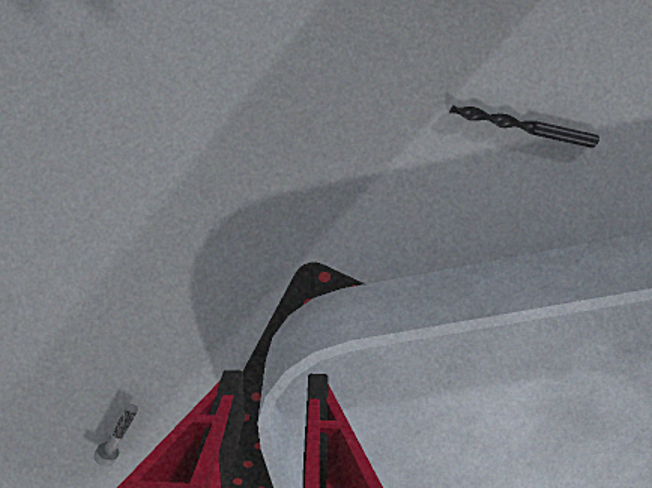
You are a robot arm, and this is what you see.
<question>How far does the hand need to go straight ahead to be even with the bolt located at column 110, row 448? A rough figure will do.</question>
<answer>0.08 m</answer>
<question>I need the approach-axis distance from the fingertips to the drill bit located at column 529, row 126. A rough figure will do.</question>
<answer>0.09 m</answer>
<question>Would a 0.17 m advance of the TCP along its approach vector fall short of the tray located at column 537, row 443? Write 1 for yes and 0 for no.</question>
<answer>0</answer>
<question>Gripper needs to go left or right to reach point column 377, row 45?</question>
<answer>right</answer>
